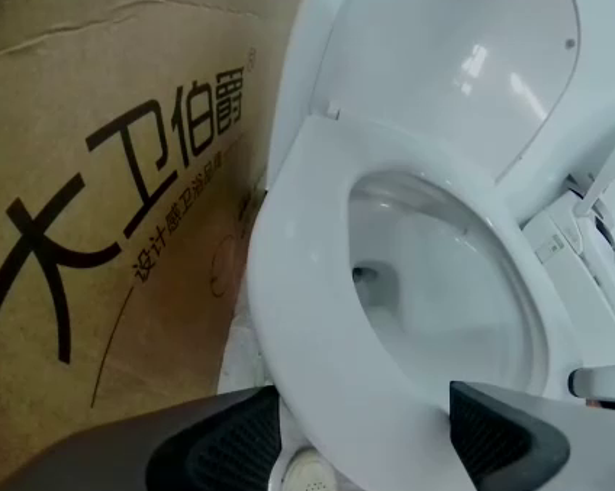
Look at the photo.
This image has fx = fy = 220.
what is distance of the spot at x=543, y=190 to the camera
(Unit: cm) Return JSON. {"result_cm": 51}
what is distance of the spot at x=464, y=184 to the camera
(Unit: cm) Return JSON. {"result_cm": 27}
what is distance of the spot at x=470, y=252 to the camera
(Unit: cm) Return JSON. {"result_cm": 30}
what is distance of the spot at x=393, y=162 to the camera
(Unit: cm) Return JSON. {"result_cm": 25}
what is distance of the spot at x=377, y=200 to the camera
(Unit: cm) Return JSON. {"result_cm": 35}
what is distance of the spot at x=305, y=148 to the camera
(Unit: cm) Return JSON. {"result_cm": 22}
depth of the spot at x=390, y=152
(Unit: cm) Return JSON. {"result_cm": 26}
